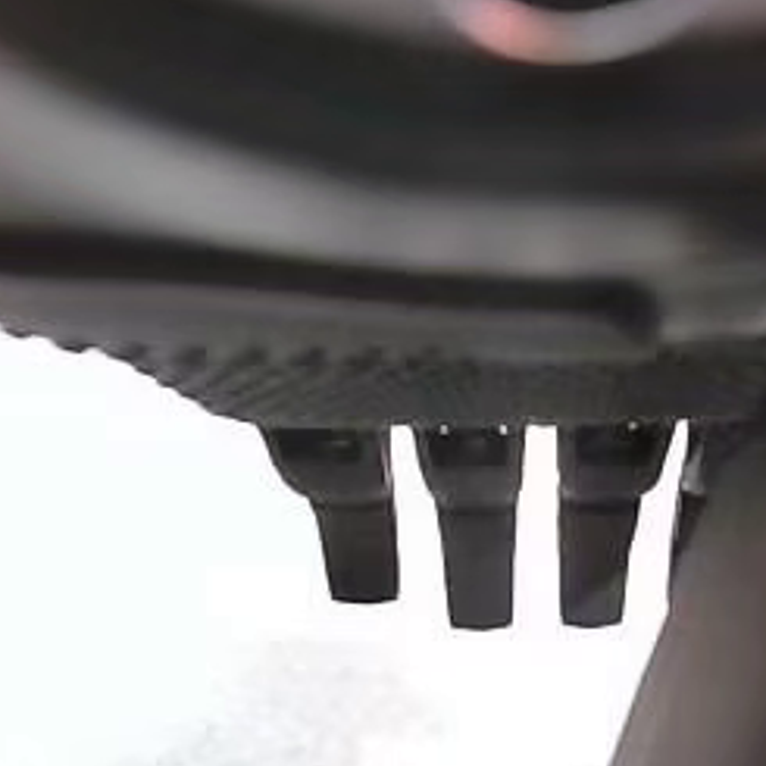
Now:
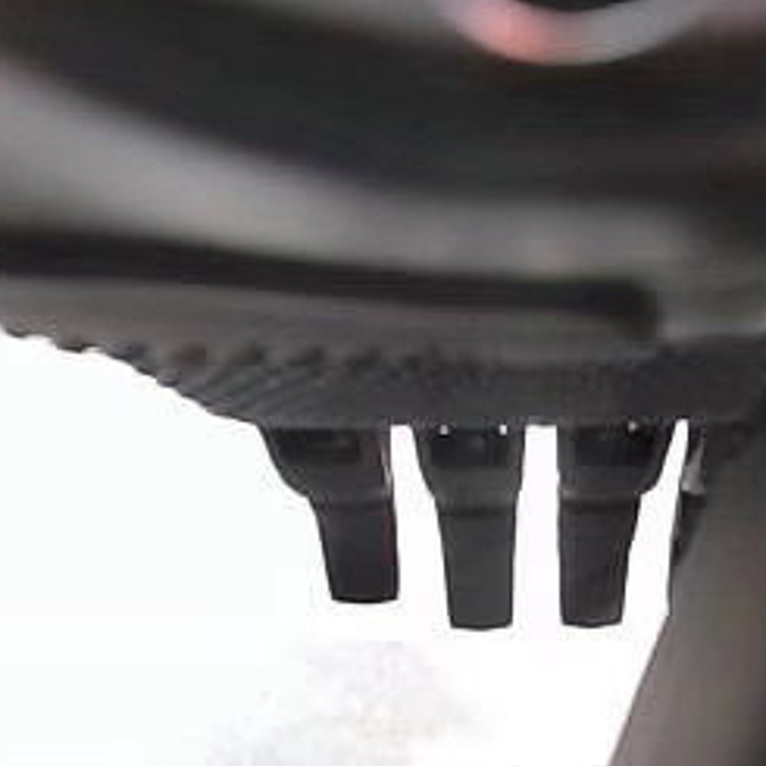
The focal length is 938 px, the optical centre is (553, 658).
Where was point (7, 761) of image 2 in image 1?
out of view
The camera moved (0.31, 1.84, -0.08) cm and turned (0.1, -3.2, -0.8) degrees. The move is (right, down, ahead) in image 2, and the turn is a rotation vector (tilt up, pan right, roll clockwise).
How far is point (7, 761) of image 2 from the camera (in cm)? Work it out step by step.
Same point in image 1: out of view, so can't triangulate
Depth by eye ≈ 50.0 cm
